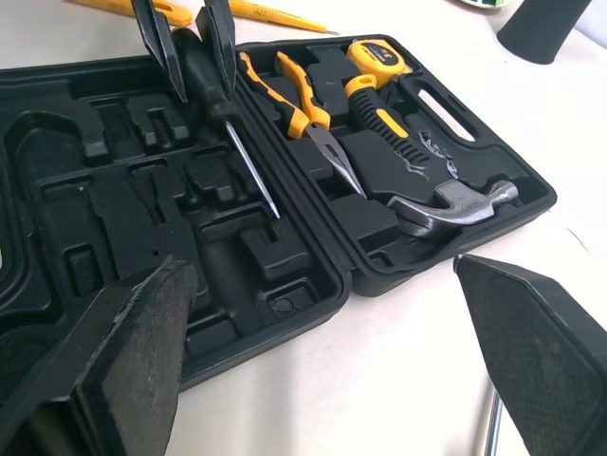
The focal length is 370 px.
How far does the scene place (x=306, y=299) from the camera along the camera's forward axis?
0.200 meters

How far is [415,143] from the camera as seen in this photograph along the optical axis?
0.921 ft

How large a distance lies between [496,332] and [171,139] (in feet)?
0.734

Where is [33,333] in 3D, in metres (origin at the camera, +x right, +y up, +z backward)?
(-0.121, -0.047, -0.163)

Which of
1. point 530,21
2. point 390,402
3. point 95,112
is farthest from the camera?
point 530,21

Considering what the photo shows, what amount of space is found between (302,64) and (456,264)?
0.907 ft

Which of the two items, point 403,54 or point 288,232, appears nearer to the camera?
point 288,232

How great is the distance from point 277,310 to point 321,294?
27 millimetres

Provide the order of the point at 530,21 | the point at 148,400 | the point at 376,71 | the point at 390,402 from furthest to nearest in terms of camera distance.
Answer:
the point at 530,21 → the point at 376,71 → the point at 390,402 → the point at 148,400

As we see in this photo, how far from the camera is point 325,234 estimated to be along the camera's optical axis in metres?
0.216

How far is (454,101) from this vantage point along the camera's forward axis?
0.331m

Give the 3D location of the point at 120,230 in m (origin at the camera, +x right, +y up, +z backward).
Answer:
(-0.097, -0.001, -0.195)

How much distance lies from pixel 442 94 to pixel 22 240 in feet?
1.080

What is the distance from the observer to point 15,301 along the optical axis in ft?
0.527

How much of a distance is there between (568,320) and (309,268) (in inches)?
5.96

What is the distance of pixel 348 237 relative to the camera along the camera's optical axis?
214 mm

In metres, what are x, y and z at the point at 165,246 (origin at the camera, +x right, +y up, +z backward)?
(-0.074, -0.009, -0.196)

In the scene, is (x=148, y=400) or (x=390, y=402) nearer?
(x=148, y=400)

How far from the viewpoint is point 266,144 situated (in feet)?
0.805

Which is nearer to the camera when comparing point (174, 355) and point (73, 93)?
point (174, 355)

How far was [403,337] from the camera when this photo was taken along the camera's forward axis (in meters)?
0.210

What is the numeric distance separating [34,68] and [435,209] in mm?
276

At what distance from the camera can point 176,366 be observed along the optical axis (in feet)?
0.276
